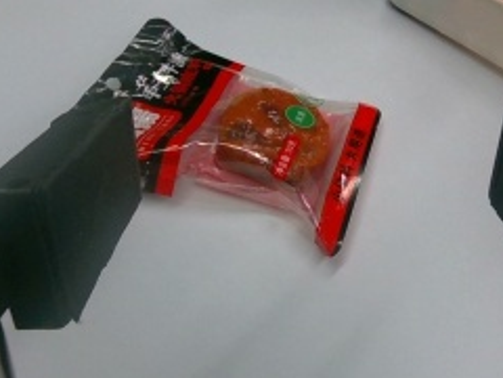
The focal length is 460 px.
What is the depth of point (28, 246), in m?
0.065
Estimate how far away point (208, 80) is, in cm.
26.9
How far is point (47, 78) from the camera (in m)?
0.270
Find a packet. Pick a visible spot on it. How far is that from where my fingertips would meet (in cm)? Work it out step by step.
Where the fingertips would meet: pixel (307, 127), depth ≈ 10.8 cm
Packet: pixel (269, 143), depth ≈ 23.1 cm
Ahead = object depth - fingertip depth = 23.1 - 10.8 = 12.3 cm
Right of the fingertips ≈ -1.4 cm
Down from the fingertips ≈ 0.3 cm
Straight-line distance = √(ahead² + right² + down²) = √(12.3² + (-1.4)² + 0.3²) = 12.4 cm
